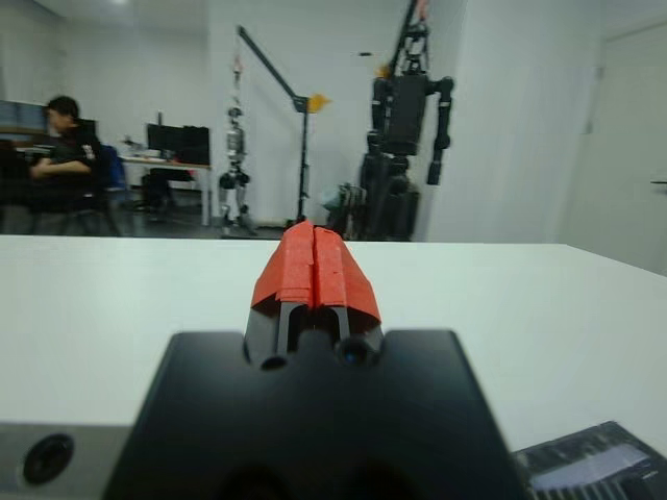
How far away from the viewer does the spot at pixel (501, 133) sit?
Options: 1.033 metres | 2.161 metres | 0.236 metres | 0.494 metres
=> 2.161 metres
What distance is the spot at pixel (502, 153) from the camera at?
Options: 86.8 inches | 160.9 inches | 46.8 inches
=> 86.8 inches
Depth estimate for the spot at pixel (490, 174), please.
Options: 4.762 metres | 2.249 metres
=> 2.249 metres
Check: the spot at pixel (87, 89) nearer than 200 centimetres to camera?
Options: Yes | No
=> No
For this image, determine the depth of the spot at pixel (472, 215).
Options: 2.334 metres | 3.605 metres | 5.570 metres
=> 2.334 metres
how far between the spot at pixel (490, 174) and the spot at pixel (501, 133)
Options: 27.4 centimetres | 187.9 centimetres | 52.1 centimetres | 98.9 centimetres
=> 27.4 centimetres
